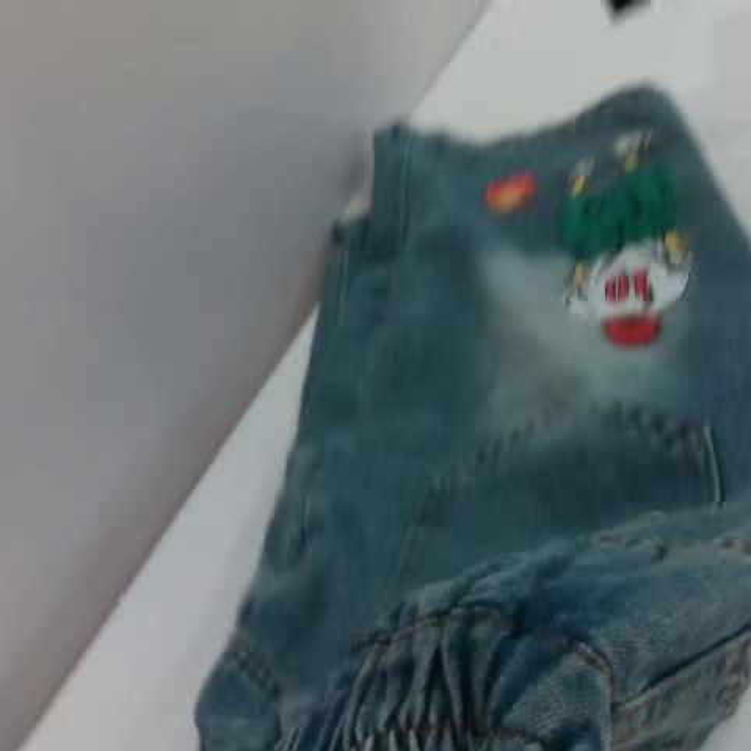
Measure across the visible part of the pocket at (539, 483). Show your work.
Real size ≈ 12.4 cm
Opposite edges: (413, 520), (710, 434)
Size in the image = sqrt((710 - 413)^2 + (520 - 434)^2) = 309 px
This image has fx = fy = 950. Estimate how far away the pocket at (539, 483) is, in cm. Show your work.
Depth = focal length * real size / size in the image = 950 * 12.4 / 309 = 38.1 cm
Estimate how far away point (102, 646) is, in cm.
43.1
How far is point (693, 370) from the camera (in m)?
0.416
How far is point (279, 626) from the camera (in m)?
0.401
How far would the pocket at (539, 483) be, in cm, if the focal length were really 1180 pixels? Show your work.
Depth = focal length * real size / size in the image = 1180 * 12.4 / 309 = 47.4 cm
